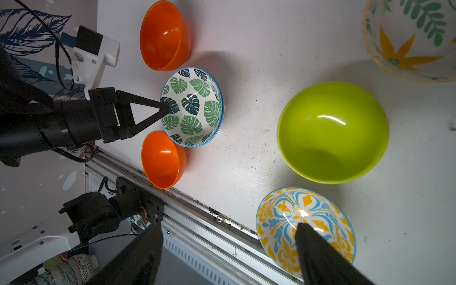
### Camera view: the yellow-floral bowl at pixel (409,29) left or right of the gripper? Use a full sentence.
To grasp the yellow-floral bowl at pixel (409,29), the jaws have to slide right.

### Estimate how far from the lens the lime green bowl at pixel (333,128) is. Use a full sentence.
From the look of it, the lime green bowl at pixel (333,128) is 220 mm from the camera.

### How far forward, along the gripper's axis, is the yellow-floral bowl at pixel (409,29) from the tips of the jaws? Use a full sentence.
Only counting the approach direction, the yellow-floral bowl at pixel (409,29) is forward of the fingertip plane by 161 mm.

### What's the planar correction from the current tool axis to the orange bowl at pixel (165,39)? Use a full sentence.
The sideways and vertical offset from the gripper's axis to the orange bowl at pixel (165,39) is 132 mm left and 116 mm up.

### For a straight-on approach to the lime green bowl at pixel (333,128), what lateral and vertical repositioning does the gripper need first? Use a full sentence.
To line the gripper up with the lime green bowl at pixel (333,128), it should move 143 mm right and 5 mm up.

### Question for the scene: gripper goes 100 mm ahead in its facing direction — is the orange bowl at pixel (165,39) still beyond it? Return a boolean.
true

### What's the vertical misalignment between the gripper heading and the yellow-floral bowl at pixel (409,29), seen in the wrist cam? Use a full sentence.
The gripper's vertical error to the yellow-floral bowl at pixel (409,29), expressed in its own frame, is 114 mm up.

